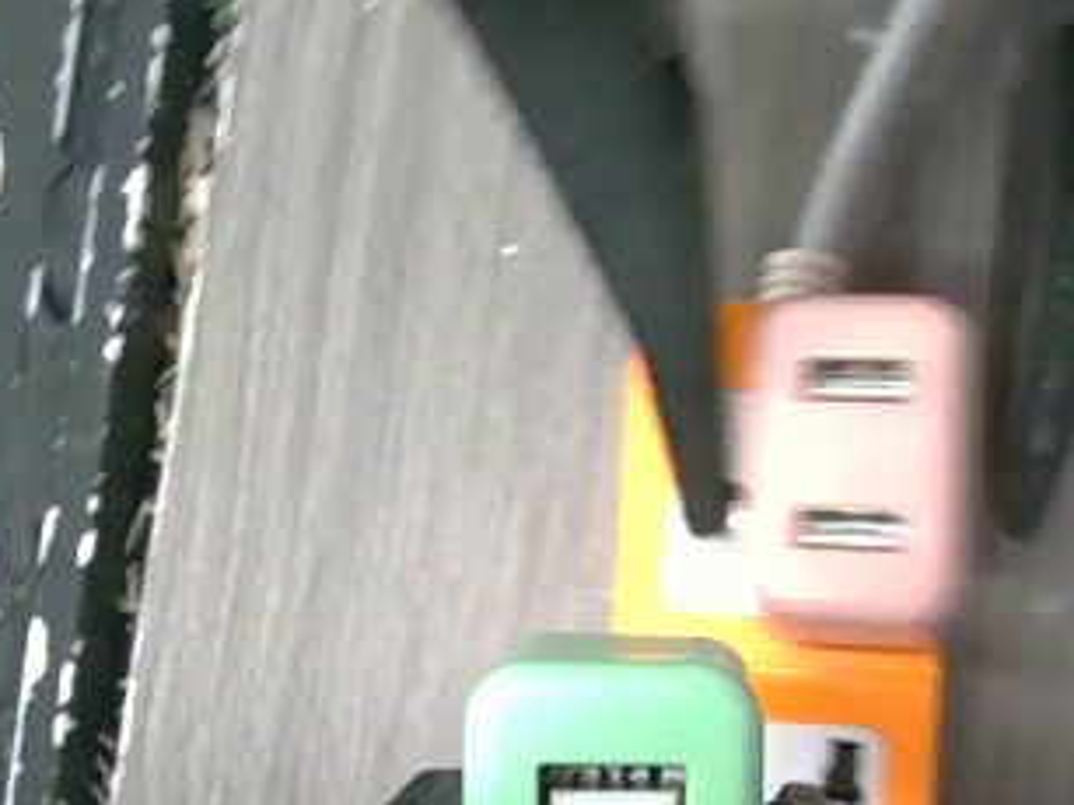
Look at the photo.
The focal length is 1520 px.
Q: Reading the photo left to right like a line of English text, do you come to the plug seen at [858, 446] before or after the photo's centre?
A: After
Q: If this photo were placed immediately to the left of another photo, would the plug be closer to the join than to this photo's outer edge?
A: Yes
